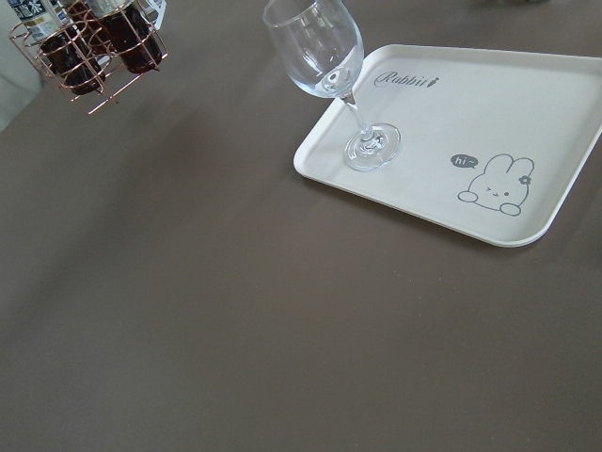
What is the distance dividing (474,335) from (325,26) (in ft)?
0.937

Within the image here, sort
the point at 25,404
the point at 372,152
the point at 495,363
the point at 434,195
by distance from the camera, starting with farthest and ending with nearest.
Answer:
1. the point at 25,404
2. the point at 372,152
3. the point at 434,195
4. the point at 495,363

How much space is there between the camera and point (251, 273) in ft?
1.651

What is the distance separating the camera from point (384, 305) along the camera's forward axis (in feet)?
1.330

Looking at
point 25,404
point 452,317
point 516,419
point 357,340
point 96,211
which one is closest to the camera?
point 516,419

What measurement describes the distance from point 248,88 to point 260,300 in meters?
0.397

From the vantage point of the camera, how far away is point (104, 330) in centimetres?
57.4

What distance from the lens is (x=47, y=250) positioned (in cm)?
75.4

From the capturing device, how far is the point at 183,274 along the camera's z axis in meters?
0.557

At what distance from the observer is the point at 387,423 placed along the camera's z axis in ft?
1.153

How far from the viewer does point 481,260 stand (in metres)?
0.383

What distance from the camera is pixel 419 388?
0.353 metres

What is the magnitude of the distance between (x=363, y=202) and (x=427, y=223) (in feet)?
0.261

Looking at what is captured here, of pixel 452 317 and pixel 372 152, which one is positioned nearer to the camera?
pixel 452 317

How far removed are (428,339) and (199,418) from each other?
24.0 cm

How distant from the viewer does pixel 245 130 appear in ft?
2.171

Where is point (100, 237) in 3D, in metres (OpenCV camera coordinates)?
(-0.323, 0.021, 0.696)

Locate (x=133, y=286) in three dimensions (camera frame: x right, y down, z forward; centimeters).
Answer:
(-23.1, 8.5, 59.3)

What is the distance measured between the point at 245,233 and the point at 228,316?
11.0cm

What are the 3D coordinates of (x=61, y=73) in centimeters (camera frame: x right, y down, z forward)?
(-32.9, -20.6, 59.4)

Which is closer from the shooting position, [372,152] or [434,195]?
[434,195]

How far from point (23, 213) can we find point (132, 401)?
58.6 cm
